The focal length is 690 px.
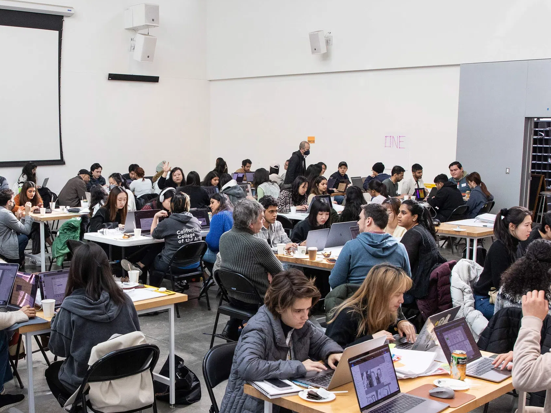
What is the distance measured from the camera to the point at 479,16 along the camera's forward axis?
12.2 m

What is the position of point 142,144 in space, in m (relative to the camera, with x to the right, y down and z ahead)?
(-2.98, -1.40, 15.17)

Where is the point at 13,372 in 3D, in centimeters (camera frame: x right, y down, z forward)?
(-203, 129, 510)

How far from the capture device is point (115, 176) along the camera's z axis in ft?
36.2

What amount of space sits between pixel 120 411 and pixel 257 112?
12.3 meters

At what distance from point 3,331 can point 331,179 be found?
954 centimetres

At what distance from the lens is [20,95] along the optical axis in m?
12.8

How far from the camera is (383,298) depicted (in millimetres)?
4040

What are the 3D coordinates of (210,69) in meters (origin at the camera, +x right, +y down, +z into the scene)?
(-1.54, -3.27, 16.26)

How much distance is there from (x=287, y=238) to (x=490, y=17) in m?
6.84

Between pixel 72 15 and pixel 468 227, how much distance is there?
350 inches

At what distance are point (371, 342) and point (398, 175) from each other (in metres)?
8.73

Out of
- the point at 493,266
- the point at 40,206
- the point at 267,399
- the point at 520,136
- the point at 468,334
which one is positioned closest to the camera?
the point at 267,399

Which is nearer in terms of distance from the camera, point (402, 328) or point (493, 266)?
point (402, 328)

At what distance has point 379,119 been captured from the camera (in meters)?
13.5

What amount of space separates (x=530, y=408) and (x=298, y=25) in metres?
11.8

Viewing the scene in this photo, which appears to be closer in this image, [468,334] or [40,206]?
[468,334]

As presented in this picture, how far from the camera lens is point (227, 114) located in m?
16.2

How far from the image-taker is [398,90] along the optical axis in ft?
43.5

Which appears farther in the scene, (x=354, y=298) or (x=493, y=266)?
(x=493, y=266)

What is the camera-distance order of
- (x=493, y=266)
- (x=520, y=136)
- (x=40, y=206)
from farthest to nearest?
(x=520, y=136)
(x=40, y=206)
(x=493, y=266)

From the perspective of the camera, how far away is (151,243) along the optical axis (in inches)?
300

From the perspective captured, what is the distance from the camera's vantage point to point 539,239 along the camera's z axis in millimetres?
4817
